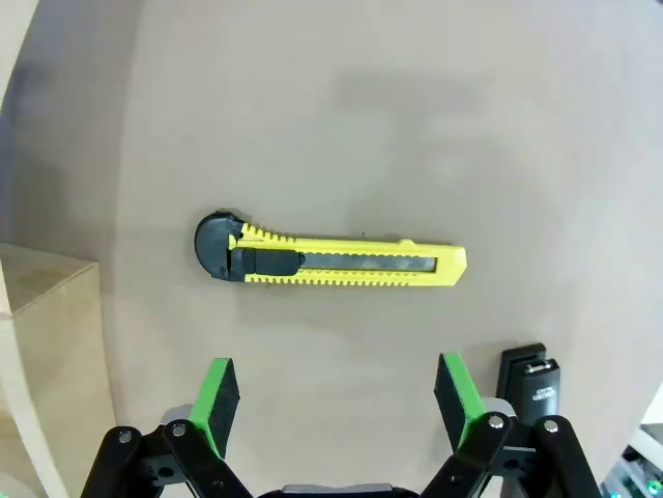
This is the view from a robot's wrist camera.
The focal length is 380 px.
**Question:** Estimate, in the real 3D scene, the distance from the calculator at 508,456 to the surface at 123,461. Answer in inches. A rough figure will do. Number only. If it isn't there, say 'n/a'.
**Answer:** n/a

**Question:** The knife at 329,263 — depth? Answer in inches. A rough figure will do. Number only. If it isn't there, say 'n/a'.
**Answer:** 8

